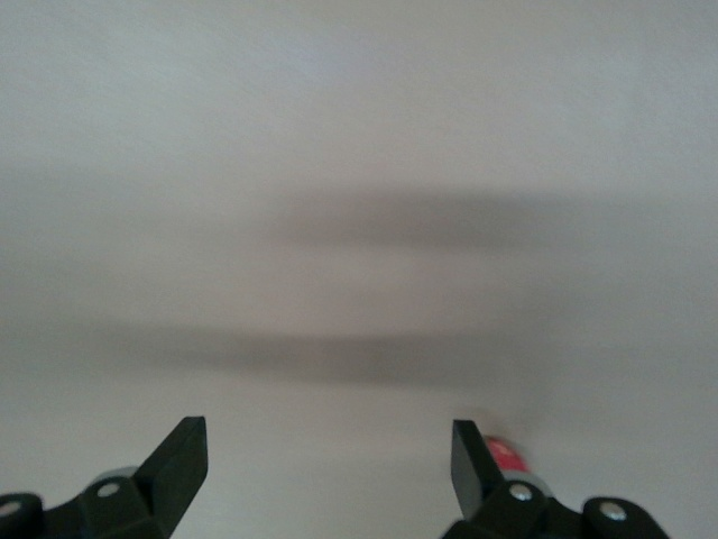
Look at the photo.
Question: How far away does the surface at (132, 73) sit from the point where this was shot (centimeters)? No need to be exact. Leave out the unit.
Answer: 21

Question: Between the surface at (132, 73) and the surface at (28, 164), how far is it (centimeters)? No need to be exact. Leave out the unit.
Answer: 7

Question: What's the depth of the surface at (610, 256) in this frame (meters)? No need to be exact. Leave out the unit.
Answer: 0.25

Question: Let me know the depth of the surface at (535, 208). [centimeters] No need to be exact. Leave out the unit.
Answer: 24

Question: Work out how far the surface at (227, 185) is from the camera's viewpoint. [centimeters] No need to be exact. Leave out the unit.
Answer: 23

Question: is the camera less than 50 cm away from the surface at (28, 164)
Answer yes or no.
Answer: Yes

